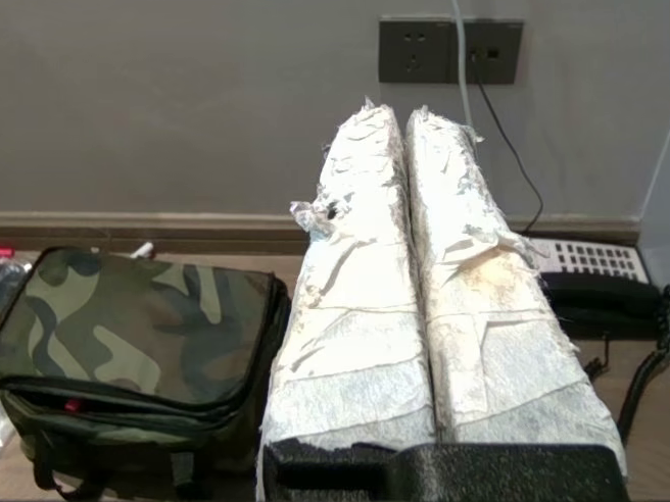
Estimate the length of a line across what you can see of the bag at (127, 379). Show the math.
Physical span: about 27.0 cm
Edges: (113, 485), (144, 258)
Span in pixels = sqrt((144 - 113)^2 + (485 - 258)^2) = 229 px
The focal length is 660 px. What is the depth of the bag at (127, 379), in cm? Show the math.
Distance from the camera = focal length * physical span / span in pixels = 660 * 27.0 / 229 = 77.8 cm
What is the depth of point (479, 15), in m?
0.806
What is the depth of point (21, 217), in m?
1.054
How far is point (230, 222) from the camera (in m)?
1.039
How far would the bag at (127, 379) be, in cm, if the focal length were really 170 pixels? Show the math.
Distance from the camera = focal length * physical span / span in pixels = 170 * 27.0 / 229 = 20.0 cm
